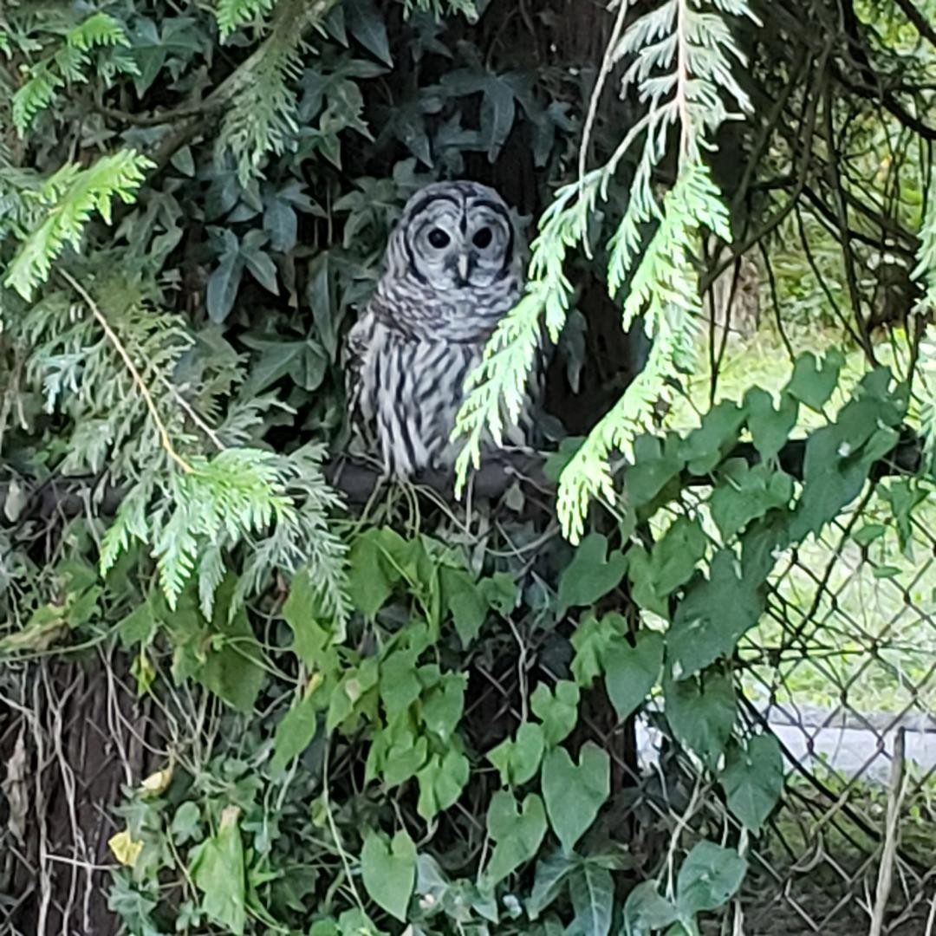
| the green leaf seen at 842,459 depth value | 2.631 metres |
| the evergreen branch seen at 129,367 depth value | 2.621 metres |
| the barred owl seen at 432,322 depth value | 3.030 metres |
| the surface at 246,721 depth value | 3.106 metres |
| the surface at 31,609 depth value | 3.252 metres |
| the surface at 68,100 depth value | 2.975 metres |
